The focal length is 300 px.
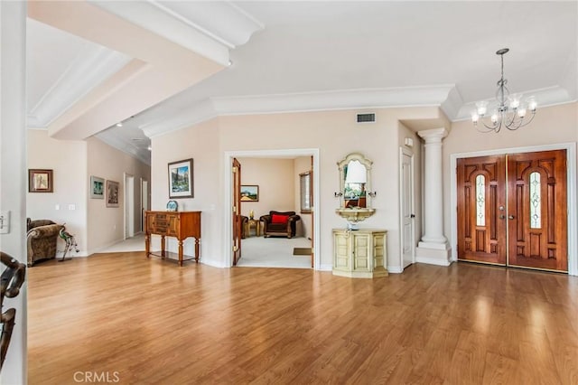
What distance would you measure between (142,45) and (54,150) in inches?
203

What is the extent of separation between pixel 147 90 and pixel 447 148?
5.26 meters

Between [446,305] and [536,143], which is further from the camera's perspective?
[536,143]

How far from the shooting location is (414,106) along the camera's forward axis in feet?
15.5

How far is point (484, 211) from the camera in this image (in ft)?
17.7

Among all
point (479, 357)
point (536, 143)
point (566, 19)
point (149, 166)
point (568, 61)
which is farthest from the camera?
point (149, 166)

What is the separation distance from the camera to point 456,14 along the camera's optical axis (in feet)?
9.00

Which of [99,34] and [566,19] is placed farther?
[566,19]

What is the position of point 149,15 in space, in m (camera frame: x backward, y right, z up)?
(-2.32, -1.09, 1.38)

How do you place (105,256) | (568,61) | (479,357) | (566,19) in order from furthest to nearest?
1. (105,256)
2. (568,61)
3. (566,19)
4. (479,357)

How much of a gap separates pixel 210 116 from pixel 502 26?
4.22m

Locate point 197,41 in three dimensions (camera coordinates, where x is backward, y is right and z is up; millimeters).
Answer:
(-2674, -823, 1358)

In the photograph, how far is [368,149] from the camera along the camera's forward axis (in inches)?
190

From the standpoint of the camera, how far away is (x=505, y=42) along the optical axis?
10.7ft

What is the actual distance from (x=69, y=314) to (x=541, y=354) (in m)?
4.25

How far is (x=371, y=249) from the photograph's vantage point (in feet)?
14.5

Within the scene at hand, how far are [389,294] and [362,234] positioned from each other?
1002 millimetres

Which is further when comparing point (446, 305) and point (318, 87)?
point (318, 87)

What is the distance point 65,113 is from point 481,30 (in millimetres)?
6242

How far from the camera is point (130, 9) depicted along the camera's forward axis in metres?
2.22

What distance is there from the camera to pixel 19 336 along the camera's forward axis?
5.16 ft

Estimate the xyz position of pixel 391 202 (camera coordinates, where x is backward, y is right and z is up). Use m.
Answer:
(-4.75, 1.63, -0.17)

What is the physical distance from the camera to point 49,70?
3928 mm
